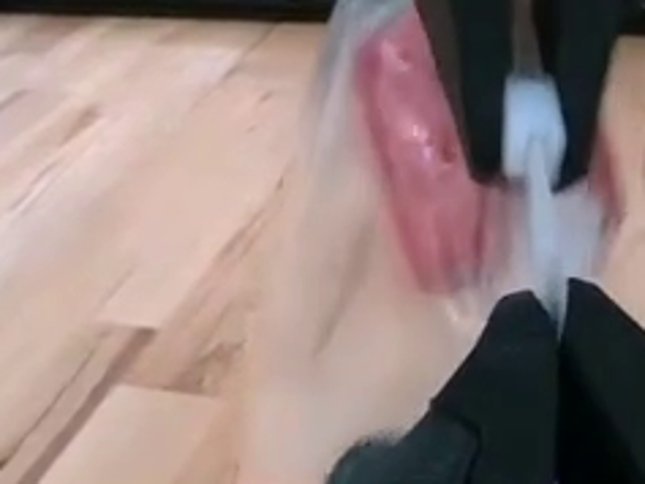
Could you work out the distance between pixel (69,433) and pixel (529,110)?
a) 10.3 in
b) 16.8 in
a)

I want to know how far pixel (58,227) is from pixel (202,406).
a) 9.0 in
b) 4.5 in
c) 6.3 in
c)

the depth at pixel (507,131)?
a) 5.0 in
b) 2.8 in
a)

